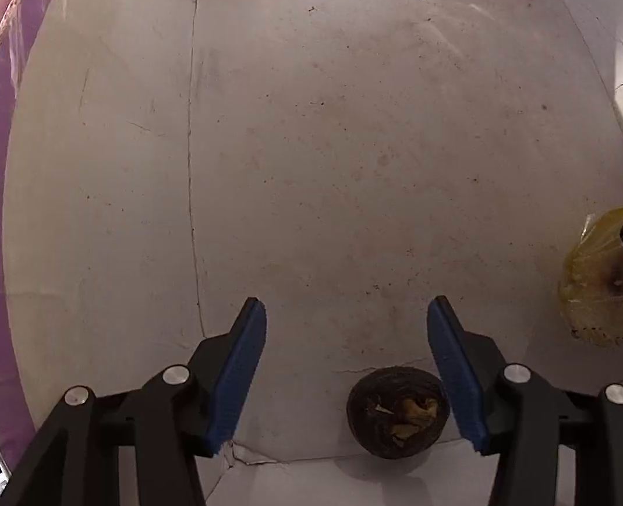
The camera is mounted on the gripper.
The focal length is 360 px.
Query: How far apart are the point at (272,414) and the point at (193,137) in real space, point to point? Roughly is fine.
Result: Approx. 14 cm
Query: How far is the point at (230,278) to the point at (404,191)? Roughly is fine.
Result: Approx. 9 cm
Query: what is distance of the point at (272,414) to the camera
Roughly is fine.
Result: Approx. 16 cm
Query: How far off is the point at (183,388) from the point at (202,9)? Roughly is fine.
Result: Approx. 21 cm
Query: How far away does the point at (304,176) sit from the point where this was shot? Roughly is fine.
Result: Approx. 17 cm
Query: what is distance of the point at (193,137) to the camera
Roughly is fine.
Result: Approx. 17 cm
